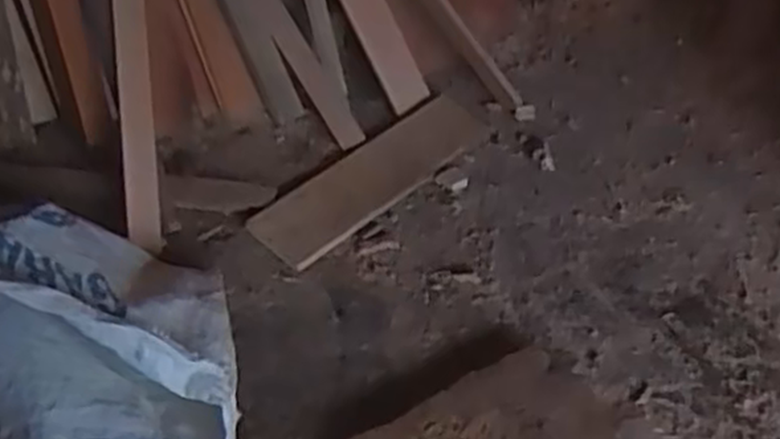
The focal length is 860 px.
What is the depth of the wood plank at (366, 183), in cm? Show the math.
Edge pixels: (268, 250), (468, 113)
Real span ~ 25.7 cm
Span in pixels = sqrt((468 - 268)**2 + (250 - 113)**2) = 242 px
Distance = focal length * real span / span in pixels = 860 * 25.7 / 242 = 91.3 cm
